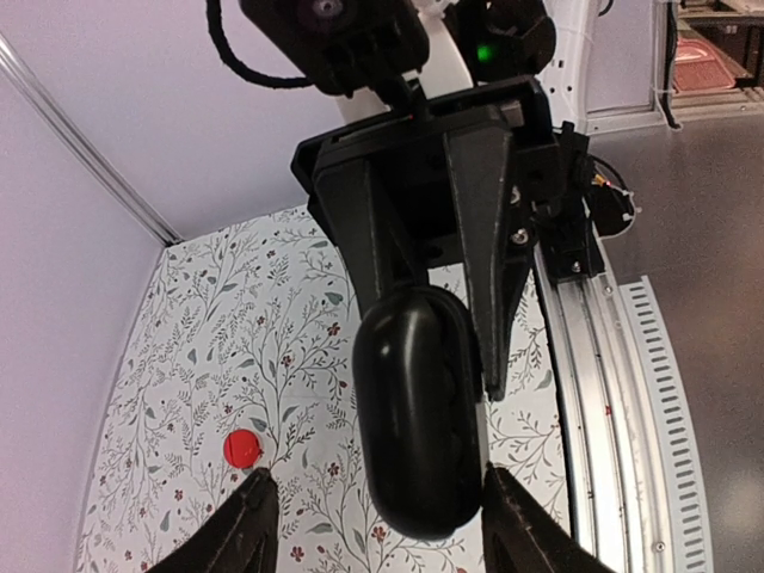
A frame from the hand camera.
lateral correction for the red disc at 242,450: left
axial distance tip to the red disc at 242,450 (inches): 9.8
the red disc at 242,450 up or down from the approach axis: down
